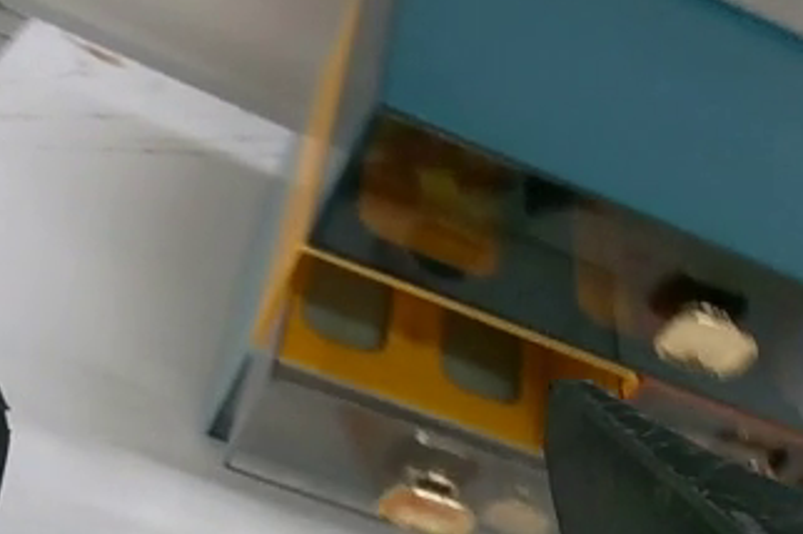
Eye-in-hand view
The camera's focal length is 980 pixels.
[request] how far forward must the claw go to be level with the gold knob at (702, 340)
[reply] 15.0cm
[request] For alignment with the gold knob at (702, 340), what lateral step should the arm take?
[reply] 16.5cm to the right
